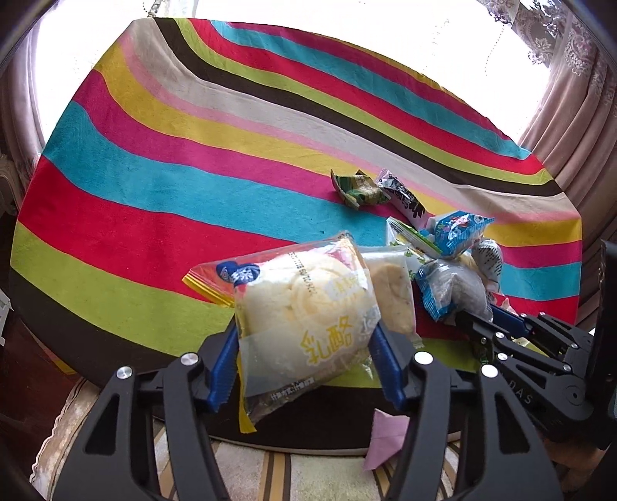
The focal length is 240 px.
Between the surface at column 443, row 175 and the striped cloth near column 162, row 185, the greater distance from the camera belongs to the surface at column 443, row 175.
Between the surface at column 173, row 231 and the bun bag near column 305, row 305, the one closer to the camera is the bun bag near column 305, row 305.
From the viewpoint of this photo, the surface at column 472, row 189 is 37 cm away.
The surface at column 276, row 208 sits 22 cm from the camera.
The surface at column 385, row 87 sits 40 cm from the camera.
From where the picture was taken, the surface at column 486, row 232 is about 32 cm away.
